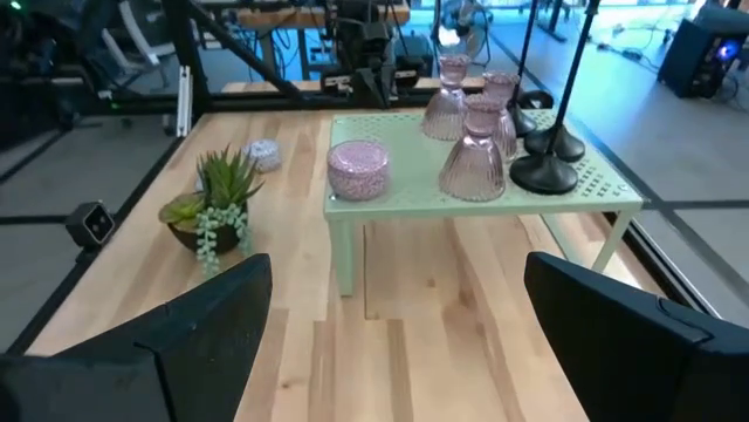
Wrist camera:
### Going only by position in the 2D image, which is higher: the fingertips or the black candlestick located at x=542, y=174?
In the 2D image, the black candlestick located at x=542, y=174 appears higher than the fingertips.

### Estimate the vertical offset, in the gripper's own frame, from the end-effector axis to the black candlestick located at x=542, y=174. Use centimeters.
It's 4.6 centimetres down in the gripper's frame.

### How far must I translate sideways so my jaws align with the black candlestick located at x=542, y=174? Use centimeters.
Around 16.4 centimetres to the right.

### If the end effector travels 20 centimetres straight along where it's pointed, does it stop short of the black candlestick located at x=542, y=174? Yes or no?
Yes.

